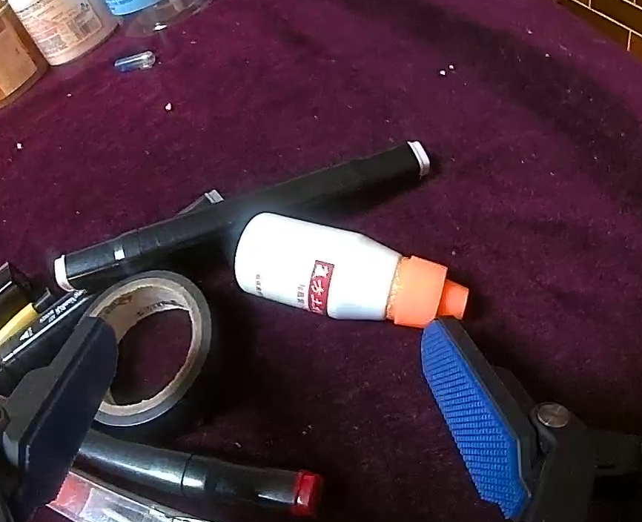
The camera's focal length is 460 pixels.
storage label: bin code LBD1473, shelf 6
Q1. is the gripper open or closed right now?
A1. it's open

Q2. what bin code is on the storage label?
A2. LBD1473

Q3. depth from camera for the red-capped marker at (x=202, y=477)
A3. 11.2 centimeters

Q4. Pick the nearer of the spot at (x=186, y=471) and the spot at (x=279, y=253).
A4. The spot at (x=186, y=471)

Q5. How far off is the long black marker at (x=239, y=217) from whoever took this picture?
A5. 15.4 centimeters

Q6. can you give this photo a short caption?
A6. craft supplies on purple cloth

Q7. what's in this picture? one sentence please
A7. a white bottle with an orange cap, a roll of tape and several black markers lie on a dark purple cloth, with gripper jaws at the edges.

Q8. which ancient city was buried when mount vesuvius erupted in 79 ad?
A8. pompeii

